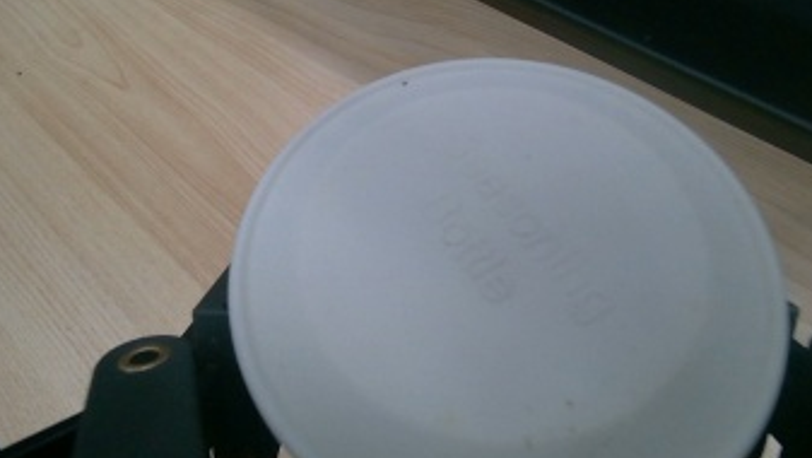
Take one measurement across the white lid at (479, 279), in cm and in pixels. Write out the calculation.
Physical size ≈ 7.4 cm
Opposite edges: (230, 279), (781, 279)
Size in pixels = 781 - 230 = 551 px
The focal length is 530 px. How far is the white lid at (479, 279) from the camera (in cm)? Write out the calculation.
Depth = focal length · physical size / size in pixels = 530 · 7.4 / 551 = 7.1 cm
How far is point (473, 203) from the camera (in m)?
0.08
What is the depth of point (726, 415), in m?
0.06
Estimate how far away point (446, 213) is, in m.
0.08
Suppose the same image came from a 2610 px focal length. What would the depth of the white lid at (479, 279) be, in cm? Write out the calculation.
Depth = focal length · physical size / size in pixels = 2610 · 7.4 / 551 = 35.1 cm
